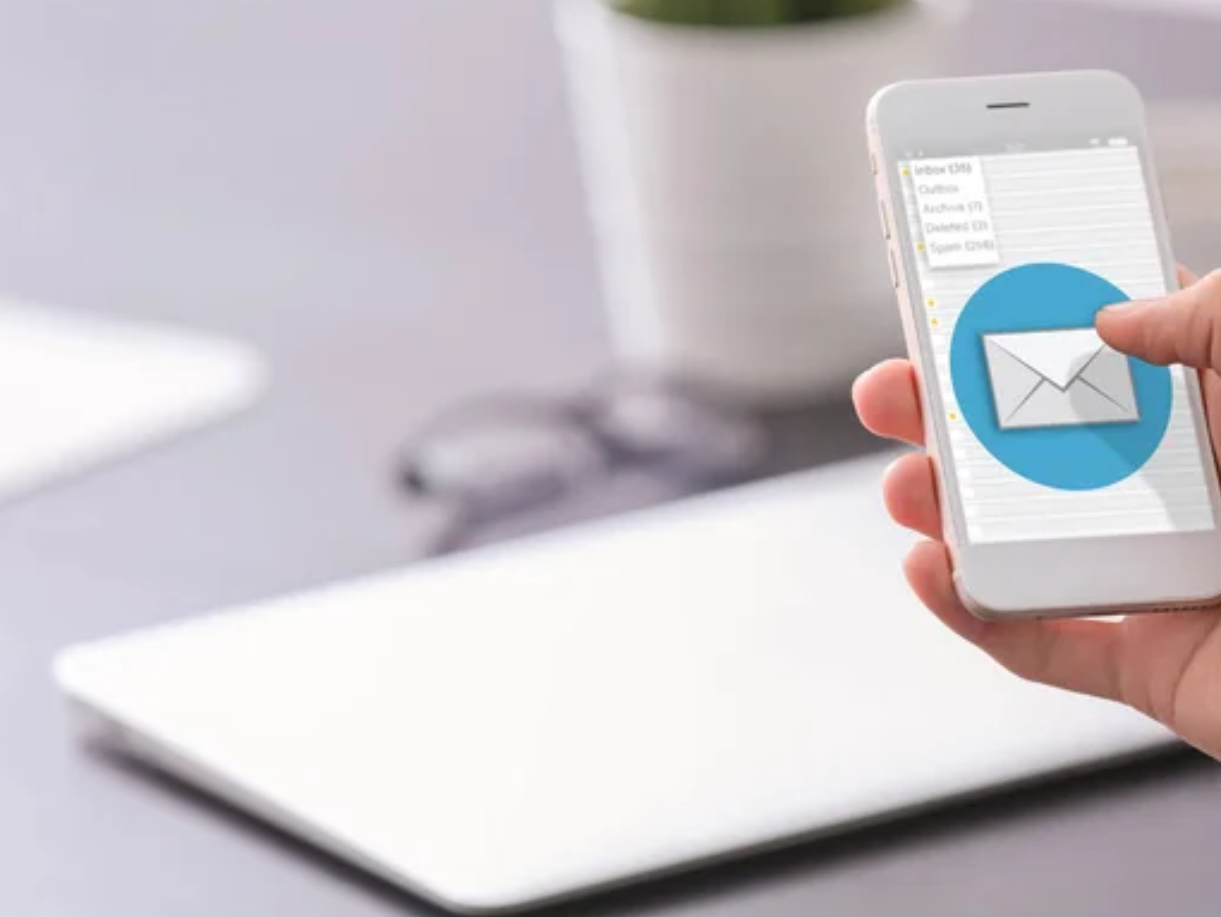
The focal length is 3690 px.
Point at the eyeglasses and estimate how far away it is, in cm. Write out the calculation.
Location: (582, 451)
Edges: (401, 475), (764, 427)
Size in the image = sqrt((764 - 401)^2 + (475 - 427)^2) = 366 px
Actual size ≈ 12.4 cm
Distance = focal length * actual size / size in the image = 3690 * 12.4 / 366 = 125.0 cm
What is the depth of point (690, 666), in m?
1.082
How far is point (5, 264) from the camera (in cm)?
147.0
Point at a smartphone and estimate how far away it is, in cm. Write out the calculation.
Location: (1035, 355)
Edges: (977, 77), (1112, 609)
Size in the image = sqrt((1112 - 977)^2 + (609 - 77)^2) = 549 px
Actual size ≈ 14.4 cm
Distance = focal length * actual size / size in the image = 3690 * 14.4 / 549 = 96.8 cm
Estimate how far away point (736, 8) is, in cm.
129.7
